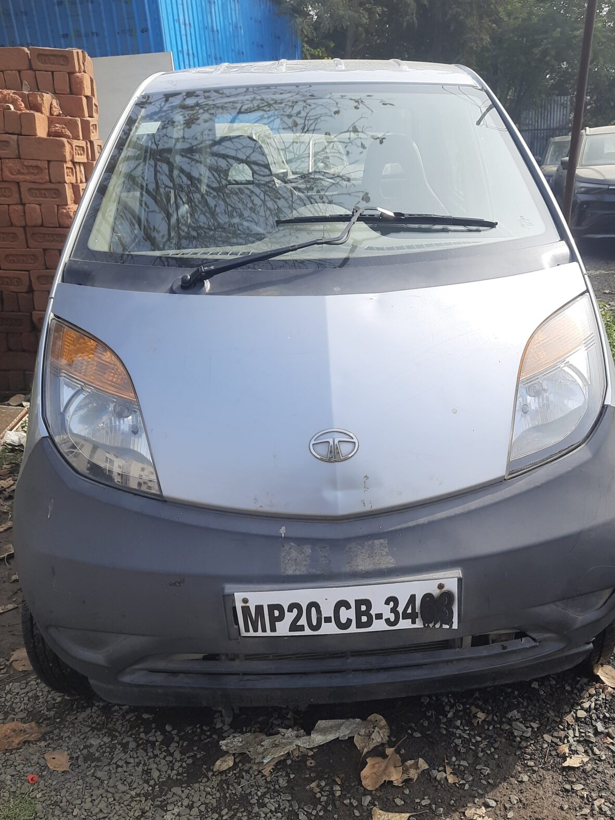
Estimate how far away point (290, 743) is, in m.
1.715
